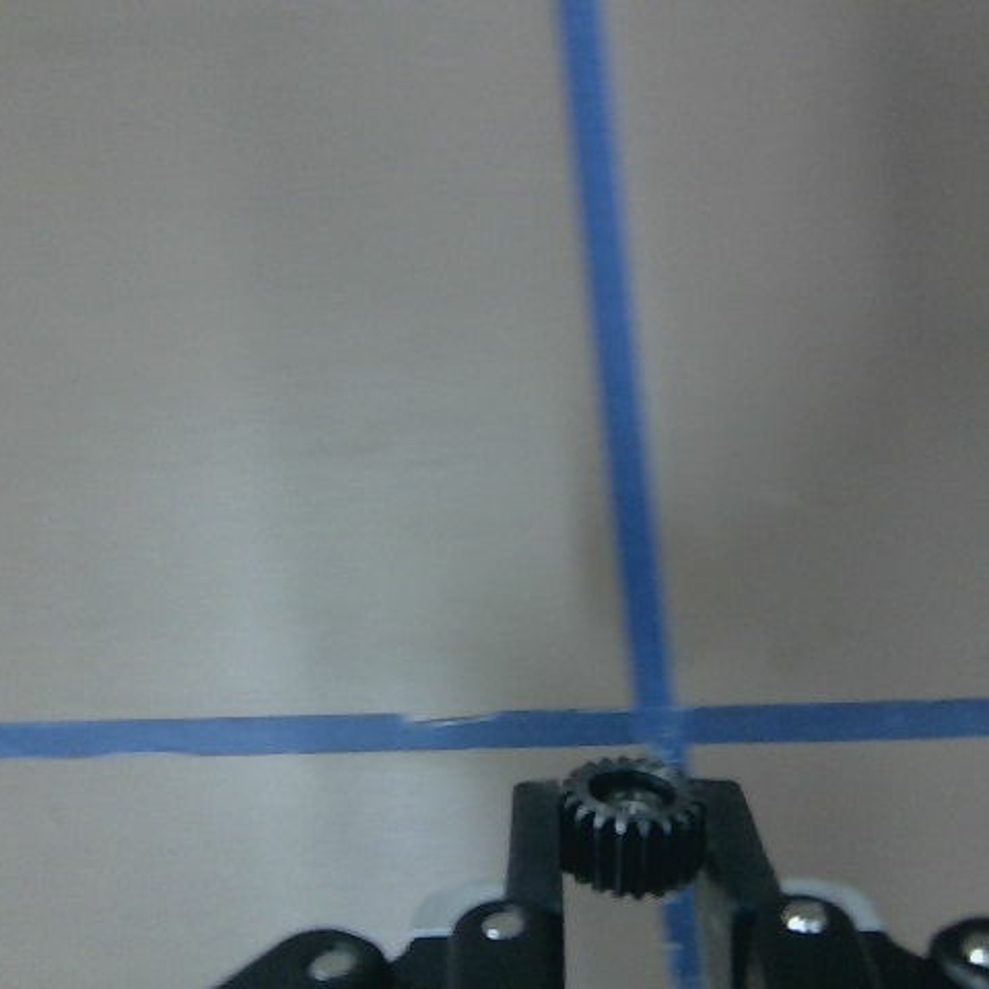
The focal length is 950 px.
**Question:** Check whether the width of the bearing gear near [629, 827] is under 9 millimeters. (Y/N)
**Answer:** N

**Question:** how far away is the bearing gear near [629, 827] from the camera in this shot
Answer in mm. Leave out the unit.
**Answer:** 142

